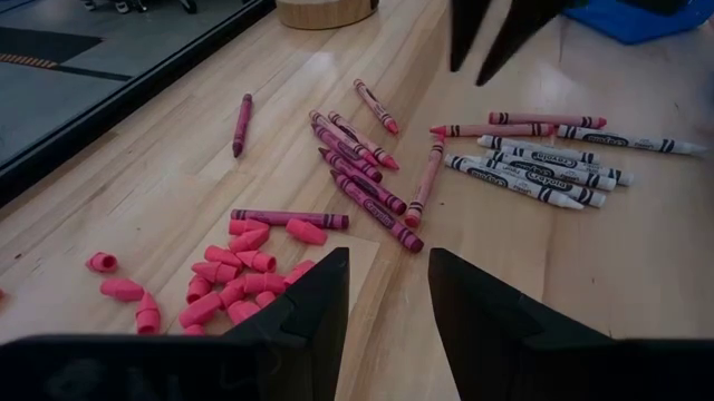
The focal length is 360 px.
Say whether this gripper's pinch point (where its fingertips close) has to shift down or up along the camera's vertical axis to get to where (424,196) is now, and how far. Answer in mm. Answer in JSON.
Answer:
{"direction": "up", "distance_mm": 24}

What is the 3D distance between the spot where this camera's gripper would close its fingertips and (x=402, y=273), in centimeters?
10.0

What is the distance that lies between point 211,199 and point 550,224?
228 mm

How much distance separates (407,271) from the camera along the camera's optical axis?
0.677ft

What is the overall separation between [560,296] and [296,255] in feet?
0.49

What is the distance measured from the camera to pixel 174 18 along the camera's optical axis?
2848 mm

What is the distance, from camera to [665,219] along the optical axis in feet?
0.70

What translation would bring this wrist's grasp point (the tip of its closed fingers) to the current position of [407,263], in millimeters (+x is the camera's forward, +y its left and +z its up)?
(101, -18, -16)

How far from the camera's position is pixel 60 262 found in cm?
23.4

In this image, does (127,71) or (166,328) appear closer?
(166,328)

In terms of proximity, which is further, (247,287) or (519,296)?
(247,287)

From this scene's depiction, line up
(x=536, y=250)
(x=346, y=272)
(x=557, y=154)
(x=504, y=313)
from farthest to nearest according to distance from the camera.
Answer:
(x=557, y=154)
(x=536, y=250)
(x=346, y=272)
(x=504, y=313)

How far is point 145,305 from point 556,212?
0.25 metres

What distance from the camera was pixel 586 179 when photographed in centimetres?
23.5

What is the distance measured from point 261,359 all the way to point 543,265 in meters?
0.20

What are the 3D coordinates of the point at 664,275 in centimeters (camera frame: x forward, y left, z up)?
(19.0, -16.2, -3.8)

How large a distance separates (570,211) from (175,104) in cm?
36.5

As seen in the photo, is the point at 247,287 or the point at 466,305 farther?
the point at 247,287

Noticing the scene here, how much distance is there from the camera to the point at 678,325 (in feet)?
0.56

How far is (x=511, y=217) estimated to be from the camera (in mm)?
227

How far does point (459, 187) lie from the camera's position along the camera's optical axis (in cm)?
24.8

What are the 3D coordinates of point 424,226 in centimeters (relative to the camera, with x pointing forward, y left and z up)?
(22.8, -4.1, -1.5)

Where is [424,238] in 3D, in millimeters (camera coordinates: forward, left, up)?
(221, -40, -22)

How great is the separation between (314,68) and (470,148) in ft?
0.67

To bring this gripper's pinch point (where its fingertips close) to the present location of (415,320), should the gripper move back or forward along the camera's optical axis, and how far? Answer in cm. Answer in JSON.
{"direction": "forward", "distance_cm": 7.7}

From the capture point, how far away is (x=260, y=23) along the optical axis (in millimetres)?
497

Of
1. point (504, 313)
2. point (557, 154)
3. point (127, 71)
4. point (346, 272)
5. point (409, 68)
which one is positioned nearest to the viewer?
point (504, 313)
